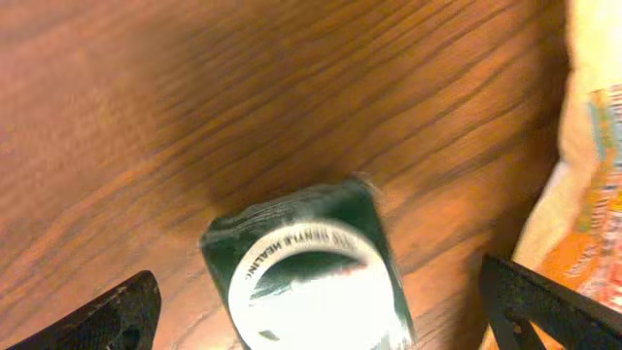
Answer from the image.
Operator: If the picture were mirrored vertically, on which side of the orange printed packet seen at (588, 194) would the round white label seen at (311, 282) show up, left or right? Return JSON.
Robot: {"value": "left"}
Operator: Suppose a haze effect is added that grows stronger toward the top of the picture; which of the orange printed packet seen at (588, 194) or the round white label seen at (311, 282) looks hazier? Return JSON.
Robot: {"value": "the orange printed packet"}
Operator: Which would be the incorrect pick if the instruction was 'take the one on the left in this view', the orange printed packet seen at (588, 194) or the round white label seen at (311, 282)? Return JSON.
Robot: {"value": "the orange printed packet"}
